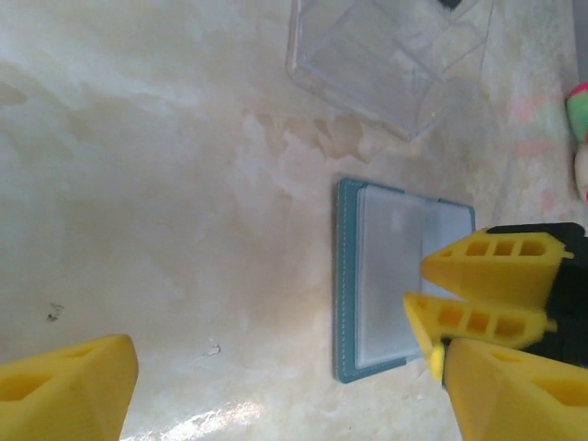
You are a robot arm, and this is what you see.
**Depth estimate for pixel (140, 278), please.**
125 millimetres.

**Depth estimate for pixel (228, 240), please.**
149 millimetres.

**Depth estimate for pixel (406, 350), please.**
211 millimetres.

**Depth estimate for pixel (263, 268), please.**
159 millimetres.

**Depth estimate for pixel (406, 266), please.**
217 millimetres.

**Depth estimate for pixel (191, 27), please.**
146 millimetres.

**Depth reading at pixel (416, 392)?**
224 millimetres.

